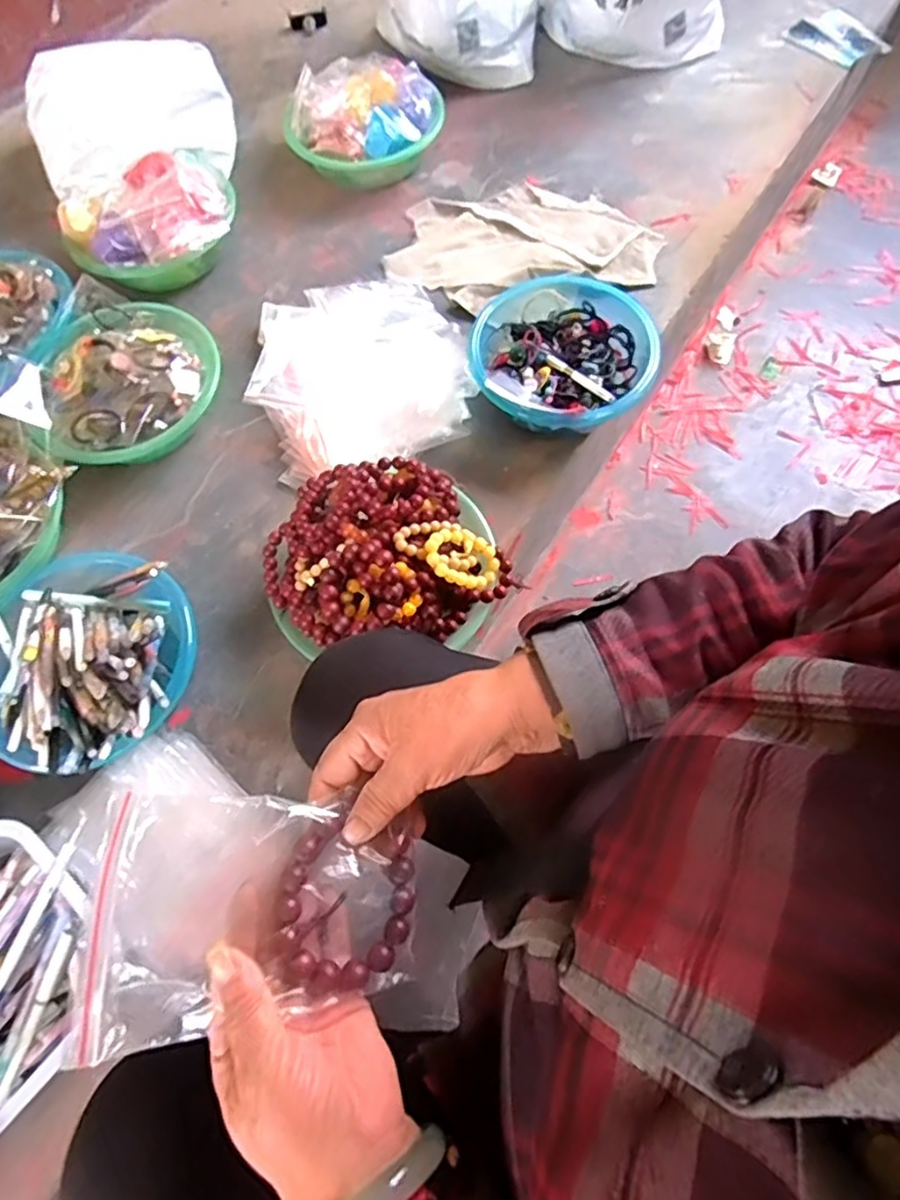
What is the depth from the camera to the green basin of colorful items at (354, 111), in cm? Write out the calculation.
Edges: (285, 119), (444, 119)
Physical size across the view ≈ 24.0 cm
Apparent size = 444 - 285 = 159 px
Focal length ≈ 640 px
Depth = focal length · physical size / apparent size = 640 · 24.0 / 159 = 96.6 cm
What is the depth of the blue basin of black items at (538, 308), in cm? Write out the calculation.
Edges: (468, 354), (661, 354)
Physical size across the view ≈ 23.9 cm
Apparent size = 661 - 468 = 193 px
Depth = focal length · physical size / apparent size = 640 · 23.9 / 193 = 79.3 cm
